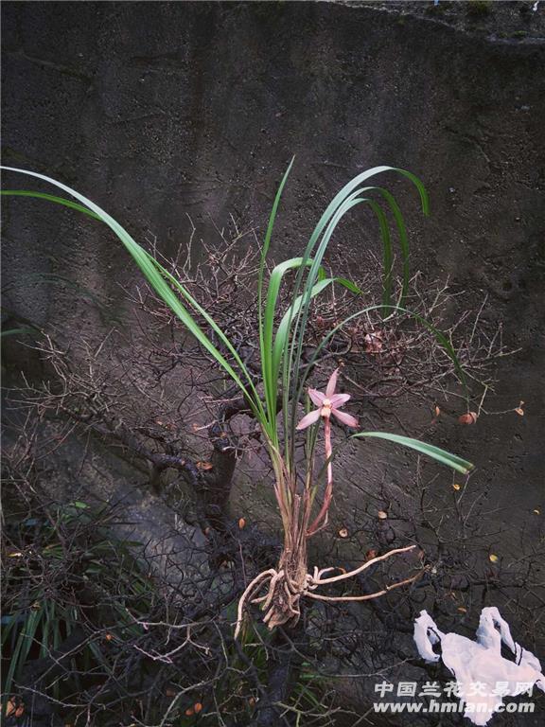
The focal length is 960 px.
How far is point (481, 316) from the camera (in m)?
1.014
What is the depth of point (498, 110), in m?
0.955
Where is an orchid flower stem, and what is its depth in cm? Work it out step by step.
Location: (329, 481)
Opposite edges: (313, 534), (328, 416)
Span in the image = √((328 − 313)² + (534 − 416)²) = 119 px
Actual span ≈ 9.8 cm
Distance from the camera = focal length × actual span ÷ span in the image = 960 × 9.8 ÷ 119 = 79.1 cm
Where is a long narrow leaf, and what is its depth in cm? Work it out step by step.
Location: (422, 450)
Opposite edges: (352, 434), (472, 467)
Span in the image = √((472 − 352)² + (467 − 434)²) = 124 px
Actual span ≈ 8.8 cm
Distance from the camera = focal length × actual span ÷ span in the image = 960 × 8.8 ÷ 124 = 68.1 cm
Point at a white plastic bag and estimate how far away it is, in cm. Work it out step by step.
Location: (481, 663)
Opposite edges: (414, 622), (544, 691)
Span in the image = √((544 − 414)² + (691 − 622)²) = 147 px
Actual span ≈ 12.7 cm
Distance from the camera = focal length × actual span ÷ span in the image = 960 × 12.7 ÷ 147 = 82.9 cm
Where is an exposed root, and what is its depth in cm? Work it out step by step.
Location: (303, 587)
Opposite edges: (238, 608), (418, 574)
Span in the image = √((418 − 238)² + (608 − 574)²) = 183 px
Actual span ≈ 15.3 cm
Distance from the camera = focal length × actual span ÷ span in the image = 960 × 15.3 ÷ 183 = 80.3 cm
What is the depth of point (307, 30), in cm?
103.3
